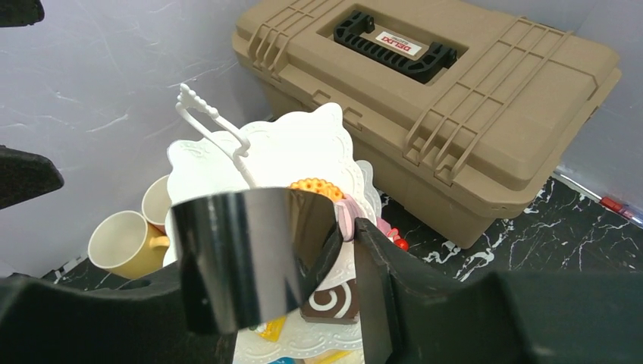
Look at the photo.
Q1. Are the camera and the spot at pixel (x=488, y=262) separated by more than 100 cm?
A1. No

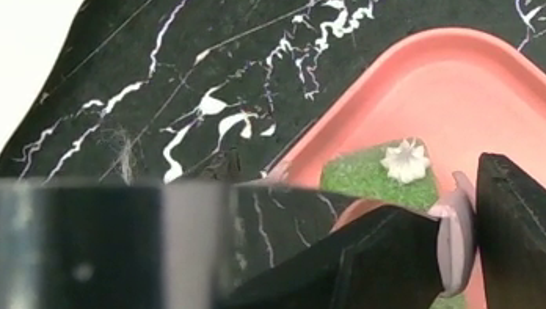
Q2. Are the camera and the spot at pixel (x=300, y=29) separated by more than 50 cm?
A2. No

